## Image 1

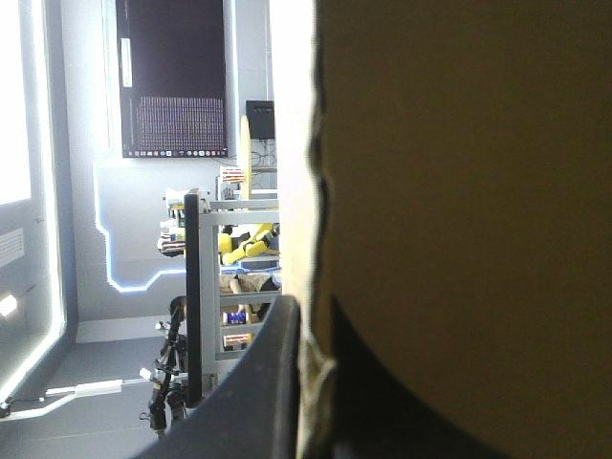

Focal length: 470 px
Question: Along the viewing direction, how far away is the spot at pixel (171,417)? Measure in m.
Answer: Roughly 2.23 metres.

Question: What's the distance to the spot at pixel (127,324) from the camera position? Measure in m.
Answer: Roughly 6.28 metres.

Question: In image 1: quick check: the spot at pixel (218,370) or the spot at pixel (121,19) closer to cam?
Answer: The spot at pixel (218,370).

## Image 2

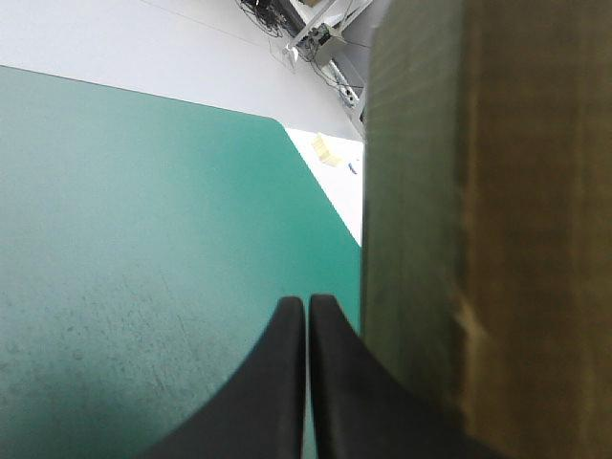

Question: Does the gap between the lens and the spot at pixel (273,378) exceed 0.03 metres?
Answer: Yes.

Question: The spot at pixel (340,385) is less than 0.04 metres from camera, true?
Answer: No.

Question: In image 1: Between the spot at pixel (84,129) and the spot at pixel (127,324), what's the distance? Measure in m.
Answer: Roughly 2.58 metres.

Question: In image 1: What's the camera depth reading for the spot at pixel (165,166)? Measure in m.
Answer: Roughly 6.12 metres.

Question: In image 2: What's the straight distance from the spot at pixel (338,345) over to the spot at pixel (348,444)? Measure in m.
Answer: Roughly 0.03 metres.

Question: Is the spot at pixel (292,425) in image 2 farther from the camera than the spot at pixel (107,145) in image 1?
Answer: No.

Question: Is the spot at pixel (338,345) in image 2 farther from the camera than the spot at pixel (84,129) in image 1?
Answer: No.

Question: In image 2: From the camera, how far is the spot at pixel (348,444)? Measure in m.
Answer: Roughly 0.06 metres.

